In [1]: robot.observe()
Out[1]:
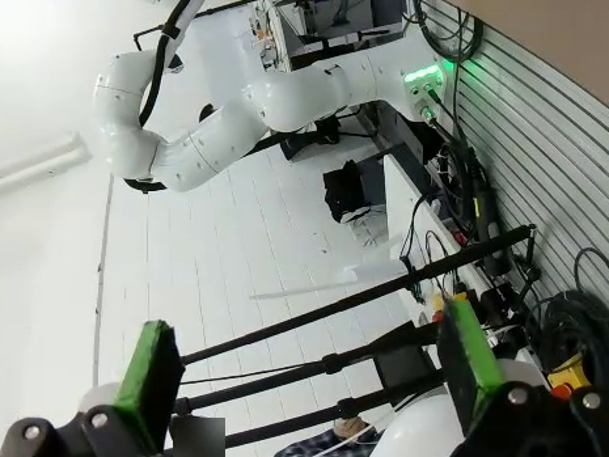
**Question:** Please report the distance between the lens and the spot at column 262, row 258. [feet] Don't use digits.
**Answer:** Thirteen feet.

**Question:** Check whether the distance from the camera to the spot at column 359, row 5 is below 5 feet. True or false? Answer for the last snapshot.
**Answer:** False.

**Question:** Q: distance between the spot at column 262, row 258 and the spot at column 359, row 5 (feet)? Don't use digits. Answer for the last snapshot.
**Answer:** Seven feet.

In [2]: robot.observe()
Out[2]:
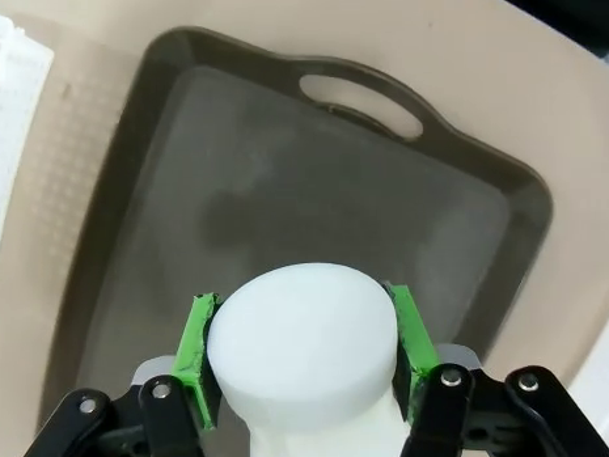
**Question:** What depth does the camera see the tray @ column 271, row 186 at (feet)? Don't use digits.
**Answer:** One foot.

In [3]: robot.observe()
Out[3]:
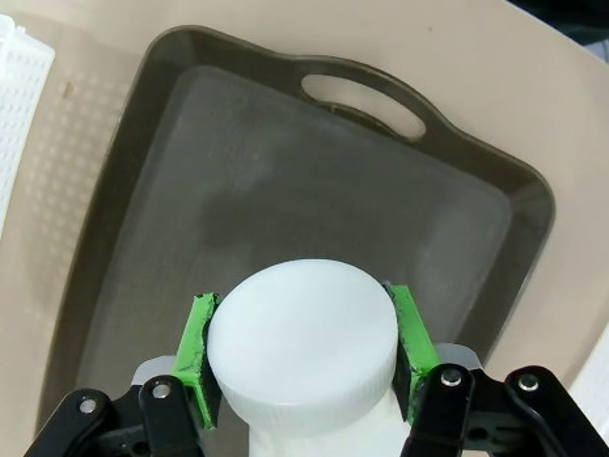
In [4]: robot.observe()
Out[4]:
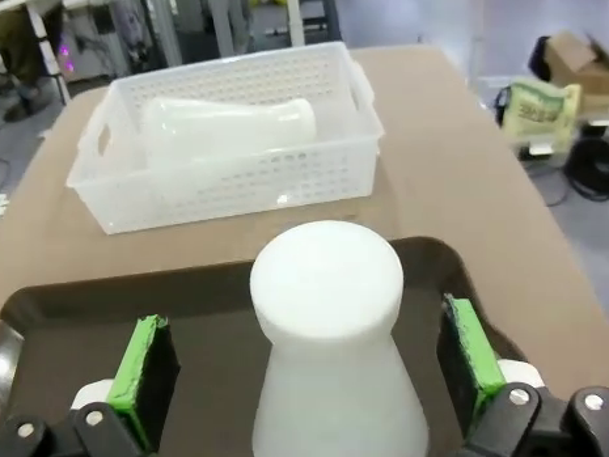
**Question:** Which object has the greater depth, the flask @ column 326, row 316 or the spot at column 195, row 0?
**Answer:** The spot at column 195, row 0.

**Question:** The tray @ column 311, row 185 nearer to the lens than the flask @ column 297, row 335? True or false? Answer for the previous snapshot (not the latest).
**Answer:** False.

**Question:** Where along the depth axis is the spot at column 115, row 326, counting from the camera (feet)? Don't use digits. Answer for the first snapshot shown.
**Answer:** Twelve feet.

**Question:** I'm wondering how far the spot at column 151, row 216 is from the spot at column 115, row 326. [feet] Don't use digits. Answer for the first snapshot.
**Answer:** Four feet.

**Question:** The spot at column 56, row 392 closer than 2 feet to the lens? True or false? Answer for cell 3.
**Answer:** True.

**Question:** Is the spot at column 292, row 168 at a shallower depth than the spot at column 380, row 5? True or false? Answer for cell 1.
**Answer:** False.

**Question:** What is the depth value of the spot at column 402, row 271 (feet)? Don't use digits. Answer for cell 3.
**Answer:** One foot.

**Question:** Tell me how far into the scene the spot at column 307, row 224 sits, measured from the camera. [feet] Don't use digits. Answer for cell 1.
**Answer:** Thirteen feet.

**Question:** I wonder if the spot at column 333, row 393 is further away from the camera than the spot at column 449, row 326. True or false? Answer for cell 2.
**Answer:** False.

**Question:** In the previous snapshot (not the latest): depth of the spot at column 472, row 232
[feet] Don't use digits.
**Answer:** One foot.

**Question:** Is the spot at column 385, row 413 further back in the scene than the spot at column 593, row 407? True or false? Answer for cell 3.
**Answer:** False.

